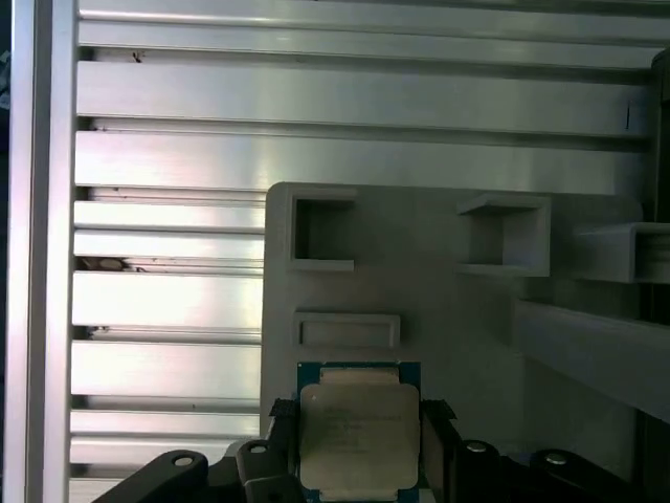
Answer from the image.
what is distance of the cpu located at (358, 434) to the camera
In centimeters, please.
~14.0 cm.
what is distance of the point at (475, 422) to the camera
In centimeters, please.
~23.2 cm.
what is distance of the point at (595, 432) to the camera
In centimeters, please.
~23.4 cm.
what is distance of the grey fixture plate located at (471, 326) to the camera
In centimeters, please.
~23.2 cm.
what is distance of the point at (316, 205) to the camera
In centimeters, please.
~21.7 cm.
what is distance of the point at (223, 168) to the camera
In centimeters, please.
~23.3 cm.
